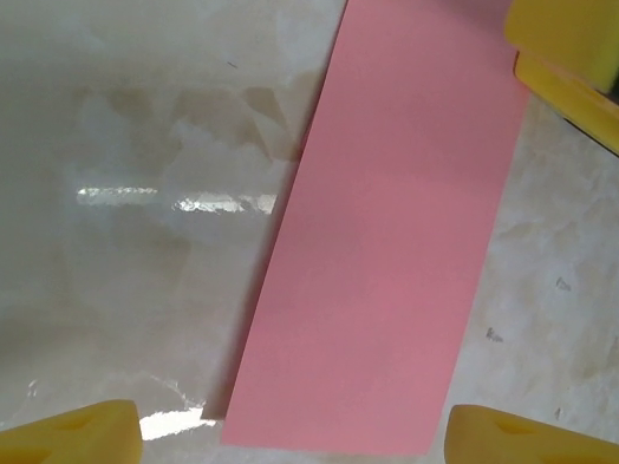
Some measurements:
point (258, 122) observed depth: 13.2 cm
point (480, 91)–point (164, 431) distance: 16.1 cm
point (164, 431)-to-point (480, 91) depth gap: 5.4 cm
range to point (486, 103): 18.3 cm
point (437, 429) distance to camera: 19.1 cm
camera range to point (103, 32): 10.7 cm
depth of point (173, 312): 12.4 cm
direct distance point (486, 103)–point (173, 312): 13.9 cm
